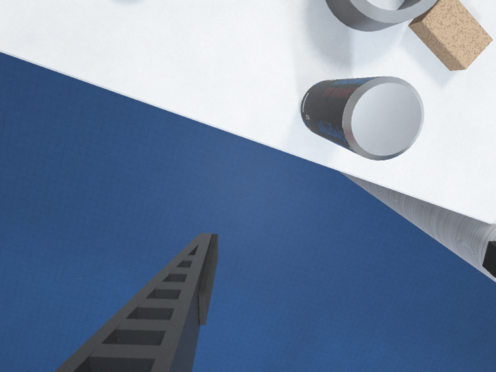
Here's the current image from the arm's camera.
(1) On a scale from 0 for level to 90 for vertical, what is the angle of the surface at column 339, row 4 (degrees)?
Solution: 90 degrees.
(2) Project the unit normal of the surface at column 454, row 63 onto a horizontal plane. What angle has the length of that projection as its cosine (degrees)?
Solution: 1 degree.
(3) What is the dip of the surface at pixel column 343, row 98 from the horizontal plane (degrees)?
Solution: 90 degrees.
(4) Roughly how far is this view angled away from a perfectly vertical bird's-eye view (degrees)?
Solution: 16 degrees.
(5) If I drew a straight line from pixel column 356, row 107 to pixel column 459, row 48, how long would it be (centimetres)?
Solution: 17.6 centimetres.
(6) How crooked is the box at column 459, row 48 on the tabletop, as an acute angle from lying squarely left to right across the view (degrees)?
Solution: 40 degrees.
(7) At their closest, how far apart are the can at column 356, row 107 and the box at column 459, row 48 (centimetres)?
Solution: 7.8 centimetres.
